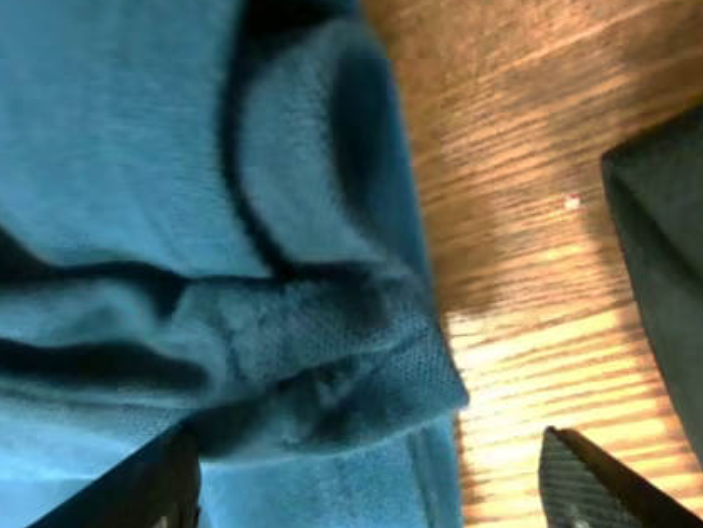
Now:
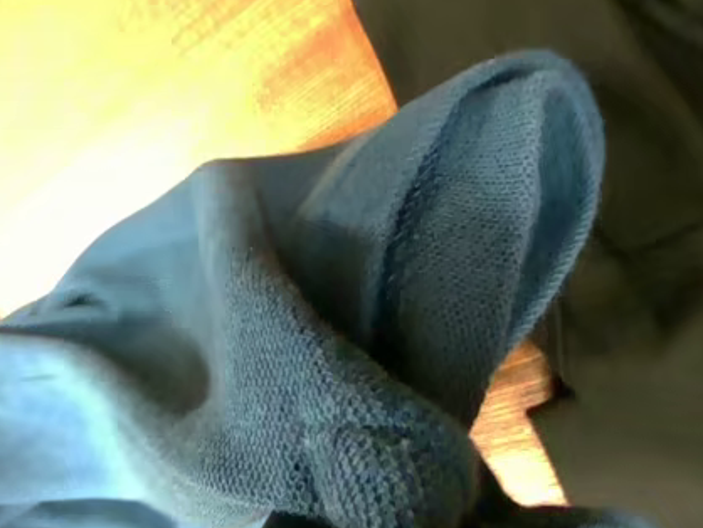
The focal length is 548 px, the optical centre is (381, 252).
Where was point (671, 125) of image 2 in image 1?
out of view
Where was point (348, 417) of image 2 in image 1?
moved
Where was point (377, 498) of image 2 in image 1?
on the gripper
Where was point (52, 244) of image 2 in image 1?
out of view
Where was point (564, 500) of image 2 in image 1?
[629, 331]
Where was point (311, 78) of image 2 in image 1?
out of view
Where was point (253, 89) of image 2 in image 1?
out of view
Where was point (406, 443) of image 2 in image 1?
on the gripper
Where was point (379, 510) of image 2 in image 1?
on the gripper
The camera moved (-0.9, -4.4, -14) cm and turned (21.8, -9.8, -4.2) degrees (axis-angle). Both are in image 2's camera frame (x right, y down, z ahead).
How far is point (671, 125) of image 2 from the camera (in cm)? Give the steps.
Match in image 1: out of view, so can't triangulate
Depth by eye ≈ 17.0 cm
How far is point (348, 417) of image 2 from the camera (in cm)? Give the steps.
Match in image 1: it moved, so can't triangulate
Depth by eye ≈ 8.3 cm
